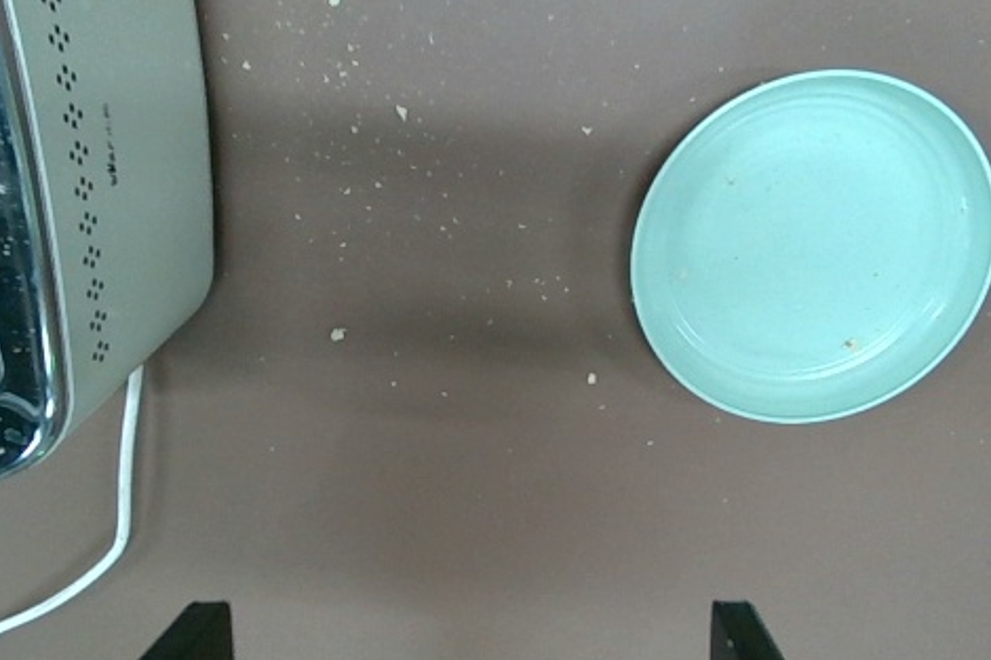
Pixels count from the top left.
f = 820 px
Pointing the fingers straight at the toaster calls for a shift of 155 mm left and 87 mm up.
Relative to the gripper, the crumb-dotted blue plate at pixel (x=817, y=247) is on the right.
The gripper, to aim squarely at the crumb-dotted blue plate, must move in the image up.
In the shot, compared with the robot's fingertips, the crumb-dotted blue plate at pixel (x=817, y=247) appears higher.
